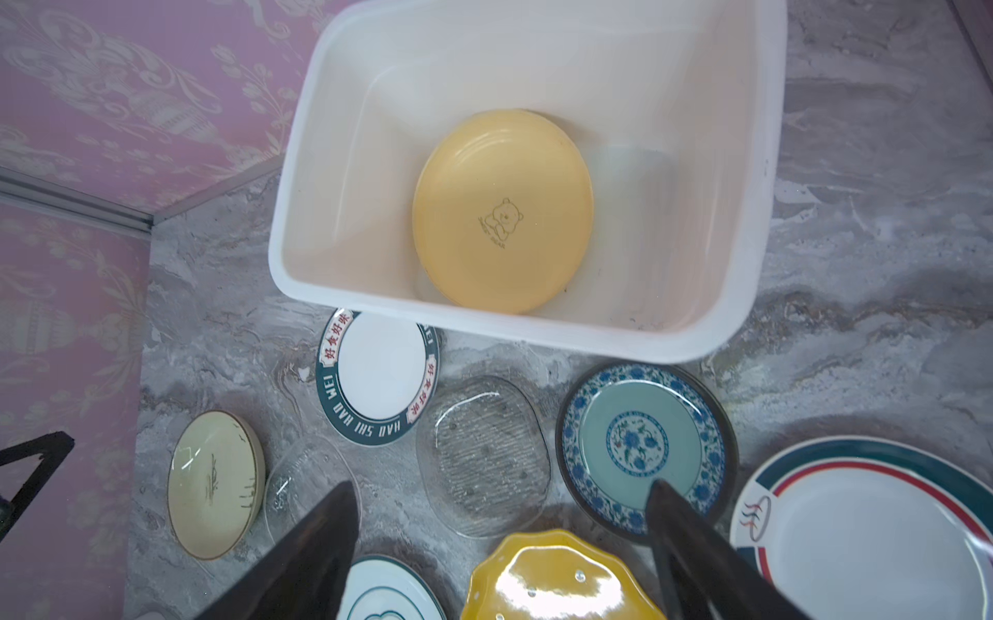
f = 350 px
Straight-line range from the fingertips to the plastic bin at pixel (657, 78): 12.4 inches.
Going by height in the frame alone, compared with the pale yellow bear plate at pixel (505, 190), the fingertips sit lower.
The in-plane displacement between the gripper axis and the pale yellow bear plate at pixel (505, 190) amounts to 0.2 inches right and 0.9 inches up.
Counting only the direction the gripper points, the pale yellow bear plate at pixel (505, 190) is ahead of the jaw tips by 12.9 inches.
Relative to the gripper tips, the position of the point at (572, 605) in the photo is lower.
